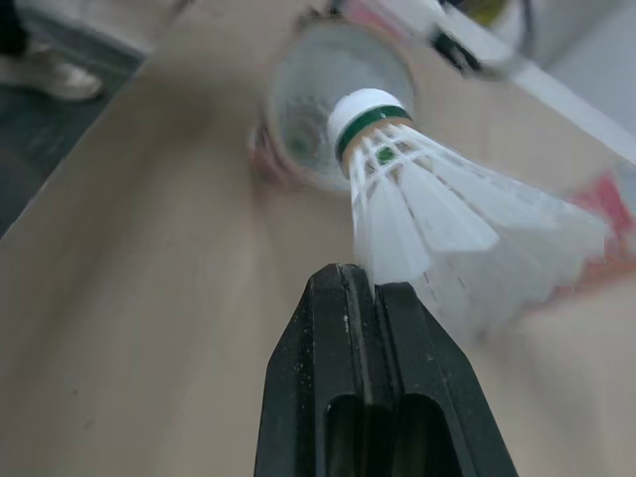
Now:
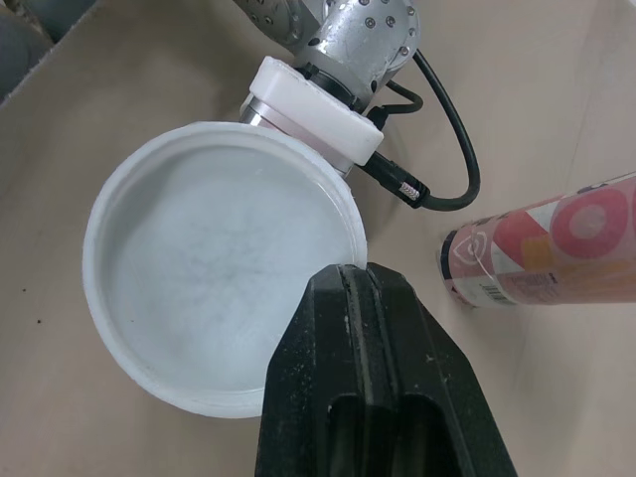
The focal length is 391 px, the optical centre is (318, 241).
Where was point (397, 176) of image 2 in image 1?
moved
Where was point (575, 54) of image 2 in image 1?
[485, 120]
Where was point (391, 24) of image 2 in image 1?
moved
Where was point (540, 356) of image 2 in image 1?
[547, 368]
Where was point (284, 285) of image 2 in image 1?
hidden
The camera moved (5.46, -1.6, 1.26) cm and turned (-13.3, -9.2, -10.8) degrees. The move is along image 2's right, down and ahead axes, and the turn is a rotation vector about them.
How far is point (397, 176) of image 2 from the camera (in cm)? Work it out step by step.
In image 1: it moved, so can't triangulate
Depth: about 16.9 cm
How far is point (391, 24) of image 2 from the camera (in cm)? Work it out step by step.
In image 1: it moved, so can't triangulate
Depth: about 20.2 cm
